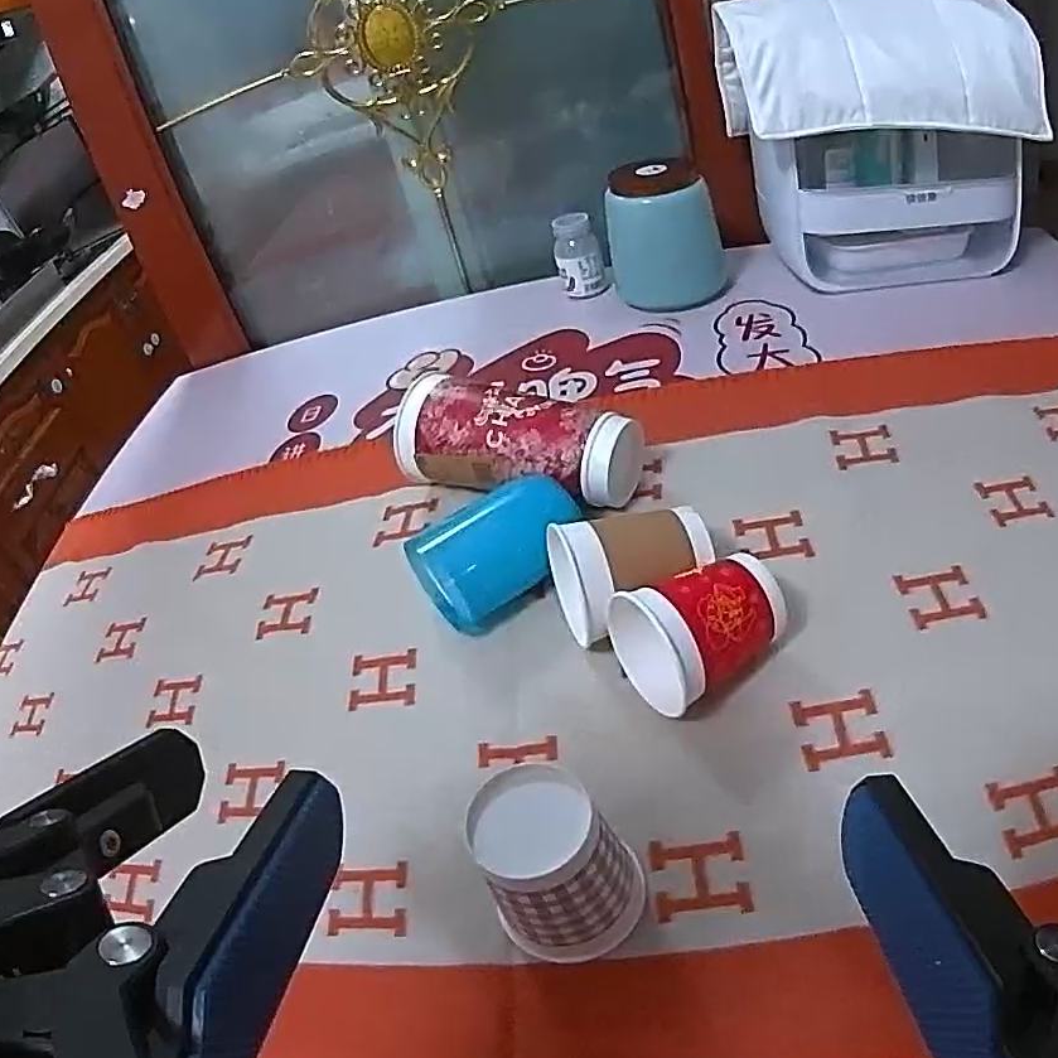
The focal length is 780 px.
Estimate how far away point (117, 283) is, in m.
1.76
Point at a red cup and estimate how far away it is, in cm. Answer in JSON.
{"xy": [700, 626], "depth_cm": 38.9}
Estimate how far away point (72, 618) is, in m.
0.61
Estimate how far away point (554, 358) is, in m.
0.72
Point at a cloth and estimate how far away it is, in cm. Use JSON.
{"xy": [841, 57], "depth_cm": 52.5}
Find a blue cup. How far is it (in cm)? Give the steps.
Location: (483, 558)
Opposite edges: (429, 596), (570, 496)
Apparent size = sqrt((570 - 429)^2 + (596 - 496)^2) = 173 px
True size ≈ 11.0 cm
Depth = focal length * true size / apparent size = 780 * 11.0 / 173 = 49.6 cm
